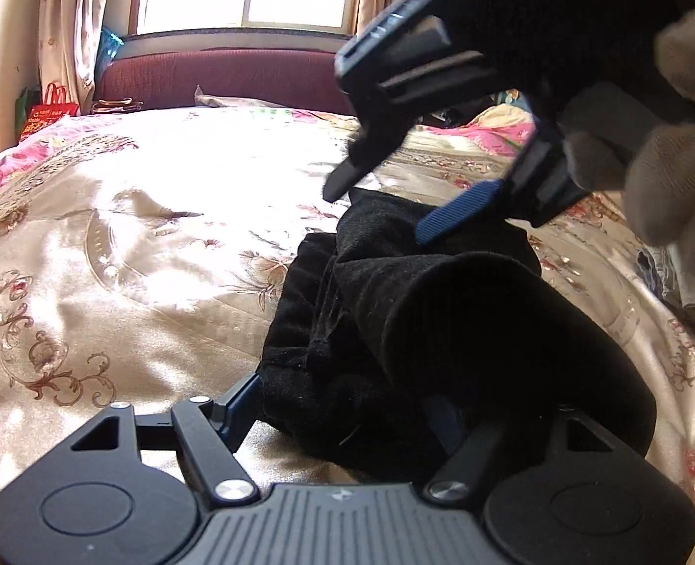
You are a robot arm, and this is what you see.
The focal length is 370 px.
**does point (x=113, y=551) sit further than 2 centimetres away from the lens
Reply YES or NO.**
YES

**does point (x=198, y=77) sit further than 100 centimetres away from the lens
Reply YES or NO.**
YES

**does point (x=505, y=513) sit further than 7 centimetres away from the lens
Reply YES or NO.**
NO

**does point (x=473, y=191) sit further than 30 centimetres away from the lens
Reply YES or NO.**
NO

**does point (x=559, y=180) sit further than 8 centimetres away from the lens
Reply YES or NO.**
YES

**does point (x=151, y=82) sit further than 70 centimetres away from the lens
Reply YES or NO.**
YES

